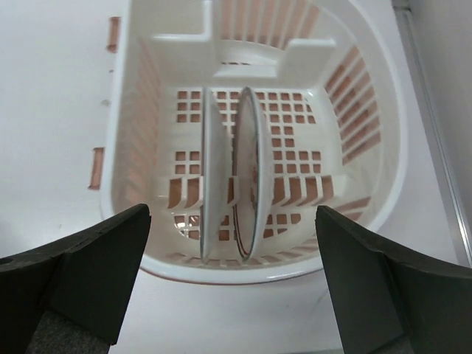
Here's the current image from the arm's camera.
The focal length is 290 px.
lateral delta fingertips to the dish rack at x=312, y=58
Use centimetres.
right 11.0 centimetres

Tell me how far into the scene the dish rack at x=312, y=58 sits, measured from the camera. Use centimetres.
44.0 centimetres

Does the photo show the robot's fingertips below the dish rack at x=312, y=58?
yes

